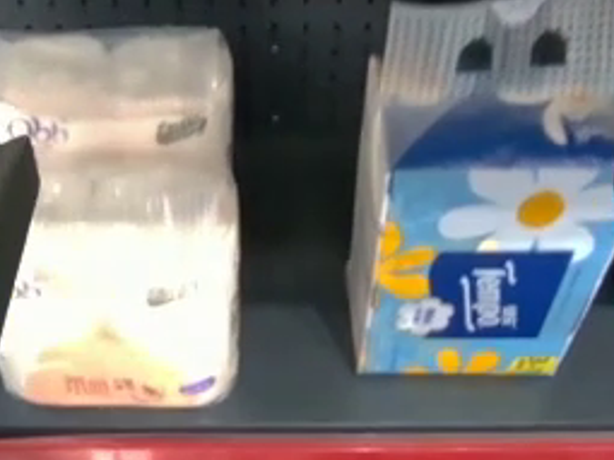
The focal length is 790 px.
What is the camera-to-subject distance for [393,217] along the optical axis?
0.424 meters

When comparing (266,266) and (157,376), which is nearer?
(157,376)

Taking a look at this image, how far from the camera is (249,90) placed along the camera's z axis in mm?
666

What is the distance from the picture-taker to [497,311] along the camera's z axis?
494 mm

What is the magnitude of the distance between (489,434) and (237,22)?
352 millimetres

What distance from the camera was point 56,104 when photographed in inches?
19.71

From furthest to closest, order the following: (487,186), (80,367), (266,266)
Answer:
(266,266)
(80,367)
(487,186)

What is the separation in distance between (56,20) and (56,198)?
0.771ft

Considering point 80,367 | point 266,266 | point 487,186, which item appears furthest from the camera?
point 266,266

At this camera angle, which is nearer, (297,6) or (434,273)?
(434,273)

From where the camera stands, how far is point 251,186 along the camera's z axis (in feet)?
2.134

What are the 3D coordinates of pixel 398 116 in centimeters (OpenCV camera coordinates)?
(4.8, -5.9, 42.1)

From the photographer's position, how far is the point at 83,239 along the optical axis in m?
0.426

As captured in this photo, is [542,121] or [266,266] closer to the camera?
[542,121]

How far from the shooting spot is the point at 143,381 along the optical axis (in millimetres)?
502

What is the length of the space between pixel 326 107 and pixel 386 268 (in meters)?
0.261

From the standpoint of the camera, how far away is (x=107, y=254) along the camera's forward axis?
0.428 meters

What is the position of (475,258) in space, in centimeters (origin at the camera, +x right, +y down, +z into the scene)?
(9.4, 1.6, 45.4)

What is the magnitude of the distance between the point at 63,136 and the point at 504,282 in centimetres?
29.1

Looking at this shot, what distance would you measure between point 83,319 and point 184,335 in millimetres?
60

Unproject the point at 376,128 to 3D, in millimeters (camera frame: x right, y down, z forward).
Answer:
(38, -55, 432)

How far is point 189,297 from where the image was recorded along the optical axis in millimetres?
452

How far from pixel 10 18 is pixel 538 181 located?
16.78 inches
